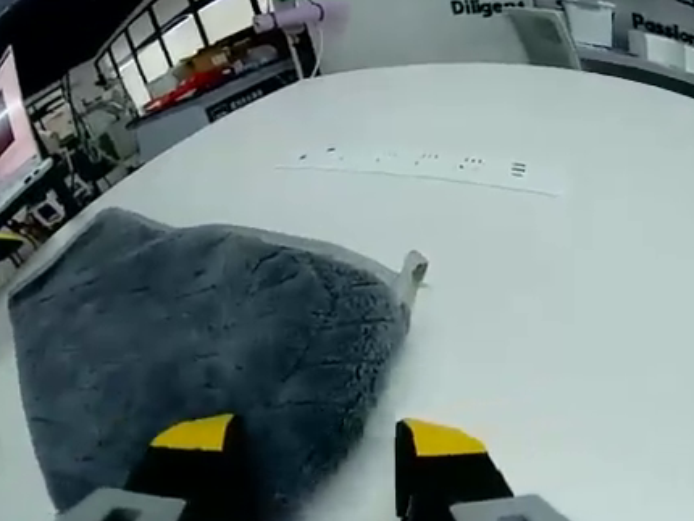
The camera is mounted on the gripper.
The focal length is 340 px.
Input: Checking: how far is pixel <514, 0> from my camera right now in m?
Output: 1.47
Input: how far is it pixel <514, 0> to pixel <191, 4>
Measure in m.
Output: 3.45
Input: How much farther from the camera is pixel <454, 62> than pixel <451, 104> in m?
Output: 1.54
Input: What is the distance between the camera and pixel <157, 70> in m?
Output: 3.73
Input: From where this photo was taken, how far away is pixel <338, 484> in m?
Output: 0.11
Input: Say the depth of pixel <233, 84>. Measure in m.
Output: 1.85
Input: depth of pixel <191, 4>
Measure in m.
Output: 2.80
